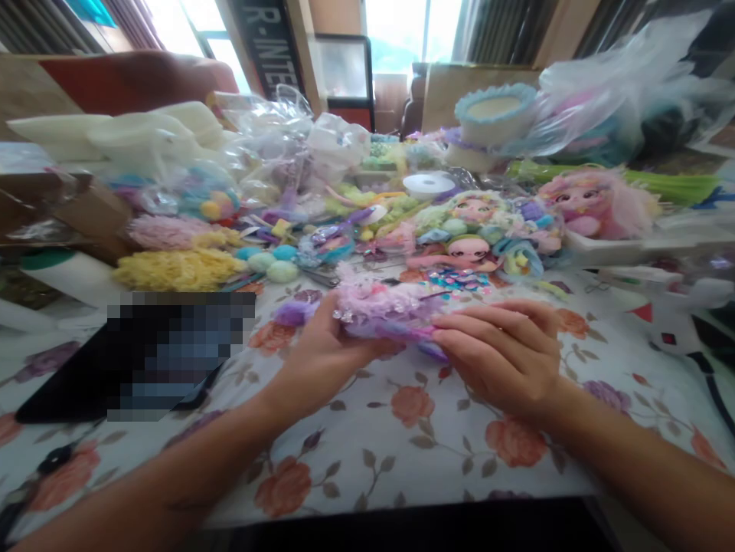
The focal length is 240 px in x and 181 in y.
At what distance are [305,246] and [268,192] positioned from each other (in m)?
0.219

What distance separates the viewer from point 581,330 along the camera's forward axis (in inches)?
10.24

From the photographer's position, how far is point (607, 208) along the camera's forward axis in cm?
28.3

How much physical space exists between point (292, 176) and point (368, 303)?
0.443 meters

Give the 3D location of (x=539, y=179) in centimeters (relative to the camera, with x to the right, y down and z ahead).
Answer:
(30.5, -22.8, 39.2)

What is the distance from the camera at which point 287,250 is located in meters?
0.359

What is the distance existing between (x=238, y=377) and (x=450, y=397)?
205mm

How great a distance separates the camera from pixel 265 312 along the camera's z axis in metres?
0.312

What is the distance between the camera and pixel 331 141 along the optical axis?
46.0 cm

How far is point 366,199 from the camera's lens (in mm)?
419

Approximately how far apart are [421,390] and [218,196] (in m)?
0.418

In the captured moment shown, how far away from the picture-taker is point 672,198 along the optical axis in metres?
0.343

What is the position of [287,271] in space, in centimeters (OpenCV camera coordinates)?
(-10.6, -0.9, 33.9)

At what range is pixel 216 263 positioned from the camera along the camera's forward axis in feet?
1.097

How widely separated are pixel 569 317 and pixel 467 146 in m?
0.447

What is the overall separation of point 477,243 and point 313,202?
1.005ft

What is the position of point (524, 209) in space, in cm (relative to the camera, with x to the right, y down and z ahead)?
(23.4, -13.2, 33.1)

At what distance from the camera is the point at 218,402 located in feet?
0.772
